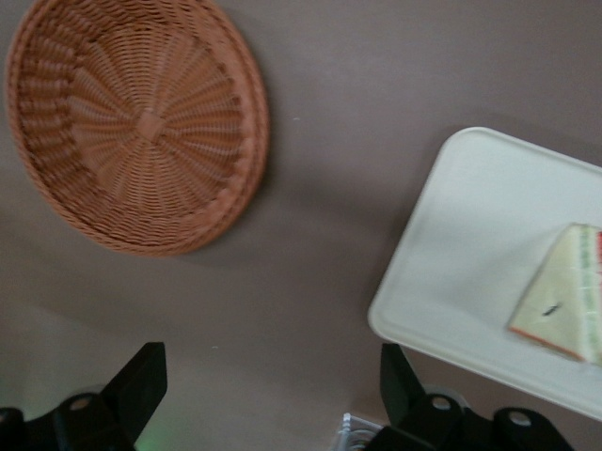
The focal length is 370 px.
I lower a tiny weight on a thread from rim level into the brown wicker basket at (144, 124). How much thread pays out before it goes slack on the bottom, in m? 0.043
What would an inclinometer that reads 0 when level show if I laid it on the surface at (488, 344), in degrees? 1
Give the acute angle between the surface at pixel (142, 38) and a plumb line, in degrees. 87
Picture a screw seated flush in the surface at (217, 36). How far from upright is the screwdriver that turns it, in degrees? 55
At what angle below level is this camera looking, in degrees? 71
